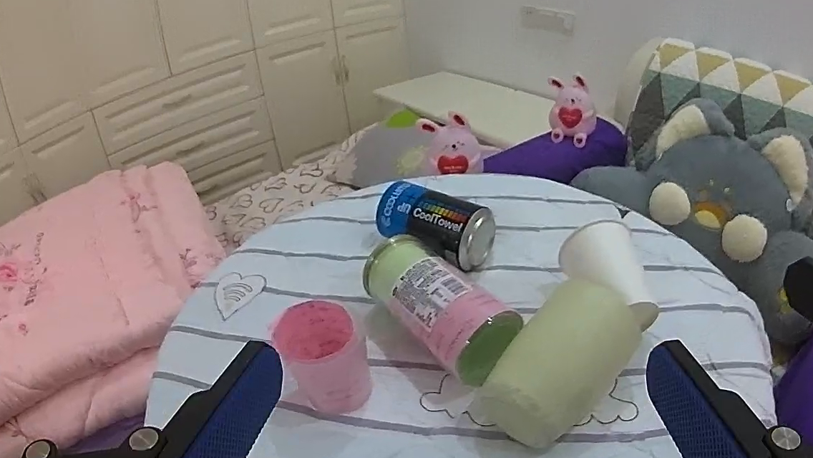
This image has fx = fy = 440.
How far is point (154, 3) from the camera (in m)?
1.308
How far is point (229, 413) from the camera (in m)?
0.078
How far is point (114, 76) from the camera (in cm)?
131.7
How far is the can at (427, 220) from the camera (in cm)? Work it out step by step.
Real span ≈ 12.2 cm
Opposite edges: (378, 202), (491, 245)
Apparent span = √((491 - 378)² + (245 - 202)²) = 121 px
Depth = focal length × real span / apparent span = 440 × 12.2 / 121 = 44.4 cm
